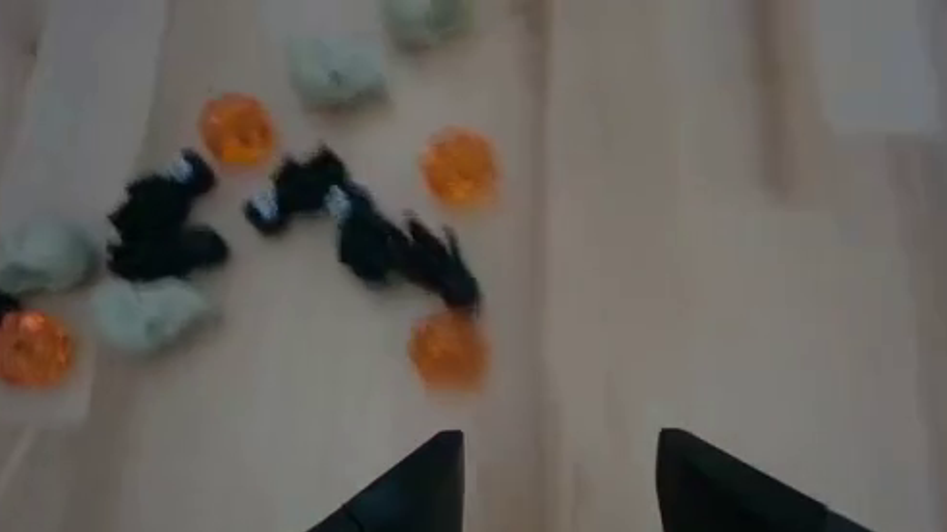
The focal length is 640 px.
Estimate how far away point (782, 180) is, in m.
0.205
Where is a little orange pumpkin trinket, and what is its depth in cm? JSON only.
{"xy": [31, 353], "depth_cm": 18.9}
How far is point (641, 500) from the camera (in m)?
0.179
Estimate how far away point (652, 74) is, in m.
0.216
